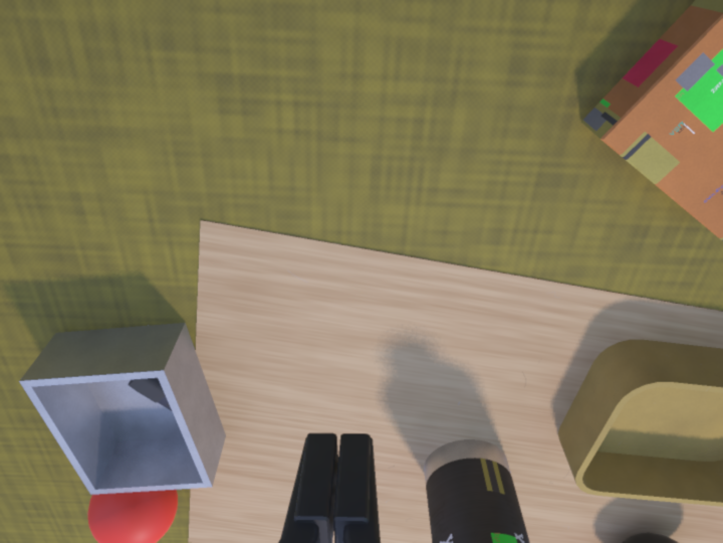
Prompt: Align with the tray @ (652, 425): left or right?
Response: Hmm, right.

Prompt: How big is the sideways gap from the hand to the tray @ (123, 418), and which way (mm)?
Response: About 156 mm left.

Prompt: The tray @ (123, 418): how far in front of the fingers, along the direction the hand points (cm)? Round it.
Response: 15 cm from the fingertips.

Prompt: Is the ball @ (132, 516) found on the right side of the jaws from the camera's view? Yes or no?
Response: no

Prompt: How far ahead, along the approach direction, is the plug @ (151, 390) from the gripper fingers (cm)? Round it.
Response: 14 cm or so.

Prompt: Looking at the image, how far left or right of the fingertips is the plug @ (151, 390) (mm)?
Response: 128 mm left, roughly.

